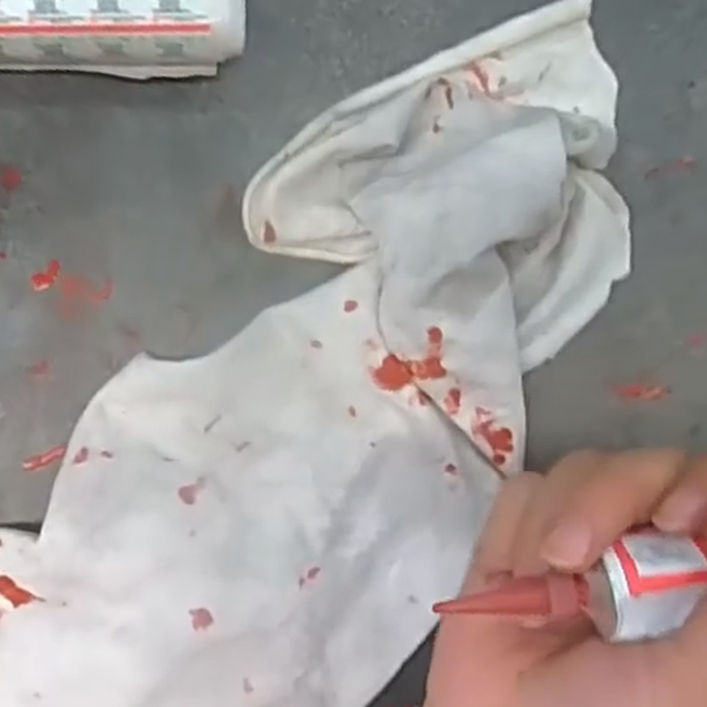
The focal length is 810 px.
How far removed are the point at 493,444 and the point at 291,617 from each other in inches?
3.78

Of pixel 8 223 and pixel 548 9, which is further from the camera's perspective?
pixel 548 9

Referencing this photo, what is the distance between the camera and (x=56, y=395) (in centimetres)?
28.2

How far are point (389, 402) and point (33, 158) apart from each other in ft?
0.509

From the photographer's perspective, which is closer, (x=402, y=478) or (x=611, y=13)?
(x=402, y=478)

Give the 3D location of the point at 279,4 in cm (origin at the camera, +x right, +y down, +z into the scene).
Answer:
(-2.8, -13.0, 30.7)

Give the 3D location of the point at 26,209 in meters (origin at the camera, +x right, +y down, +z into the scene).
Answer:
(-0.118, -0.052, 0.286)

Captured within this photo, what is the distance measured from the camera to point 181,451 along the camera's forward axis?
0.924 feet

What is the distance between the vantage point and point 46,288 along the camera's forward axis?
0.284 m

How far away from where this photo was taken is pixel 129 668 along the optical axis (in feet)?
0.882

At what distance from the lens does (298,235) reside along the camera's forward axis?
0.292 m

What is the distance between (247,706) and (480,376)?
0.144 m

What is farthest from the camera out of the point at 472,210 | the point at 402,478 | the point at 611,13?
the point at 611,13

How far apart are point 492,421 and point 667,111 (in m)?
0.140

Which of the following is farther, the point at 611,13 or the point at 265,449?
the point at 611,13

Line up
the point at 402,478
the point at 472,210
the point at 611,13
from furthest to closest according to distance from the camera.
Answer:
the point at 611,13
the point at 402,478
the point at 472,210

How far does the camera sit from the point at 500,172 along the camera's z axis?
0.272 metres

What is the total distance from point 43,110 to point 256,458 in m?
0.148

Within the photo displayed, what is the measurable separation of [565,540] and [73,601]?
171mm

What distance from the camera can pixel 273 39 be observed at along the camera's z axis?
0.305 metres

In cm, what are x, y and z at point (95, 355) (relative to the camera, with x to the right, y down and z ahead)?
(-9.3, 0.1, 28.5)

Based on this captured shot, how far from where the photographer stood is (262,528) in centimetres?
27.9

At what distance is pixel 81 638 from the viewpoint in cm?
26.9
